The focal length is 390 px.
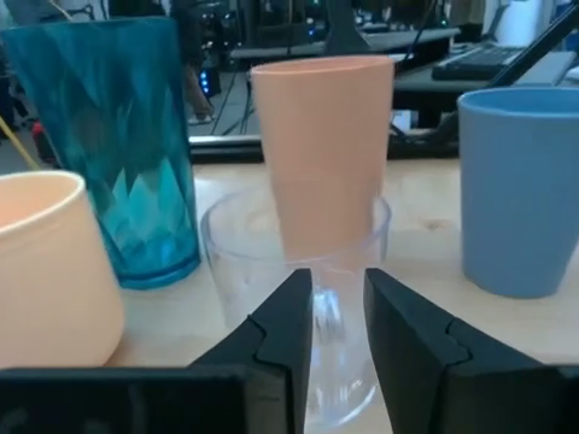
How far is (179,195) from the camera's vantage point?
255 mm

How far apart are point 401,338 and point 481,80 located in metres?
0.814

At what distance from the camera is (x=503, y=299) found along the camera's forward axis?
224mm

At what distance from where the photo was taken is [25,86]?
0.207 m

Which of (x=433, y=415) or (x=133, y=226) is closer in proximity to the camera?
(x=433, y=415)

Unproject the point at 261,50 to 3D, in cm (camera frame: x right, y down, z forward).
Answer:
(-7.7, -45.8, 107.5)

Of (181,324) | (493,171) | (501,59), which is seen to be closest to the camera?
(493,171)

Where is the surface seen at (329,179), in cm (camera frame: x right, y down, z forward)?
(2.1, -2.0, 20.7)

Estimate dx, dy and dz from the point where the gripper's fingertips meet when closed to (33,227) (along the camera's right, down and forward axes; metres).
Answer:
(-0.110, -0.016, 0.040)

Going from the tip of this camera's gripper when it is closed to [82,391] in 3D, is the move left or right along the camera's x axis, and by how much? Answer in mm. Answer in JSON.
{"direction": "left", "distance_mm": 33}

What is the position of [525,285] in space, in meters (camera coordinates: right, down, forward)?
(0.134, 0.039, 0.216)

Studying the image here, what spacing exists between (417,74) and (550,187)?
0.796 m

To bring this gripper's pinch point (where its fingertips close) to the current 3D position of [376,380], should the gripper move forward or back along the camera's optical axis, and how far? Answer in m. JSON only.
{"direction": "forward", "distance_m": 0.070}

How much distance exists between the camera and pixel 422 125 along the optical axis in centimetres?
84.9

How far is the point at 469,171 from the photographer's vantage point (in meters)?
0.207

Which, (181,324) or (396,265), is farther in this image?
(396,265)

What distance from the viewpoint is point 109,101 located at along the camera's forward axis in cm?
20.6

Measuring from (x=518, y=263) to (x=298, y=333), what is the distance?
18.8cm

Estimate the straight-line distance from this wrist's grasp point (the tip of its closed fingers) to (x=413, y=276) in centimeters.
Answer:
16.0

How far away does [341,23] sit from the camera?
0.555 meters

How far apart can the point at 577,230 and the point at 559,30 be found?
0.451 m

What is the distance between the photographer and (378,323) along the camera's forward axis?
8.9 centimetres

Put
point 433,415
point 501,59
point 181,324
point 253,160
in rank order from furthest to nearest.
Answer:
1. point 501,59
2. point 253,160
3. point 181,324
4. point 433,415

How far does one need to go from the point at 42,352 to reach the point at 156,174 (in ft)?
0.364

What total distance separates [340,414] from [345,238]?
0.310 feet

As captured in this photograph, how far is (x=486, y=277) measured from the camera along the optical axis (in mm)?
227

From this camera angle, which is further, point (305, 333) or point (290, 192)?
point (290, 192)
